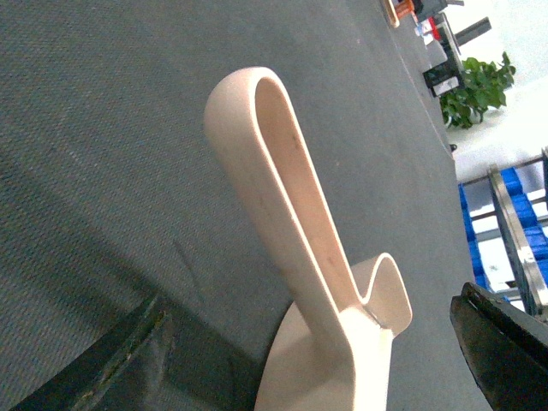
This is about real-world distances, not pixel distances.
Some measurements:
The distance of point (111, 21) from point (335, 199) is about 9.4 inches.
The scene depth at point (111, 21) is 7.2 inches.
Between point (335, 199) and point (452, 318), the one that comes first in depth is point (452, 318).
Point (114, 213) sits 6.0 inches from the camera.
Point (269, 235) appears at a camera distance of 4.2 inches.
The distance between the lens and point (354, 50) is 23.8 inches.
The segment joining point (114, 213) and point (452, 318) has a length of 5.5 inches.
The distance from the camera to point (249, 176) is 3.7 inches.
